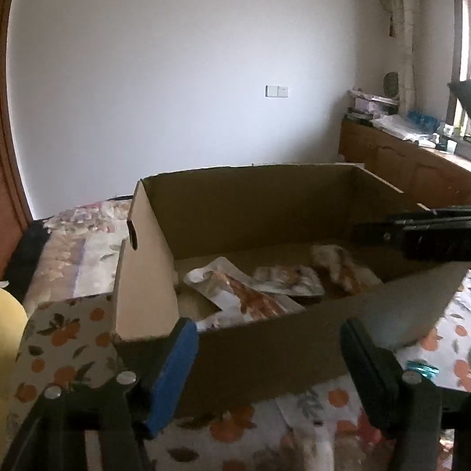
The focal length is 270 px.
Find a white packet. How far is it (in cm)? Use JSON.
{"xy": [285, 280], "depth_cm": 33.5}
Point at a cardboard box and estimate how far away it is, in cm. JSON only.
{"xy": [253, 216], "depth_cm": 37.4}
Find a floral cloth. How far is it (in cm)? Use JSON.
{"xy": [224, 468], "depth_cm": 16.2}
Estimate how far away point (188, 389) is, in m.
0.16
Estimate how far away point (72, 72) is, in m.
1.11
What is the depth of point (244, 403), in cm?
20.6
